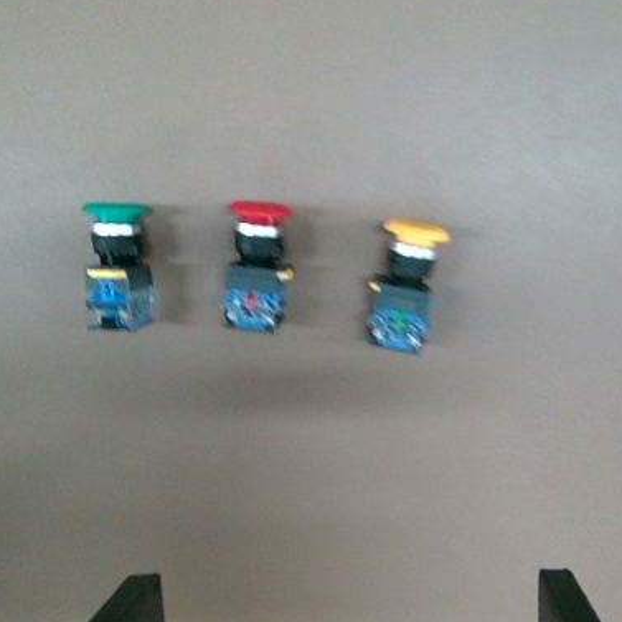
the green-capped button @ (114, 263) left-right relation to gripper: Left
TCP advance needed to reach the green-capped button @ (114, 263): 24.1 cm
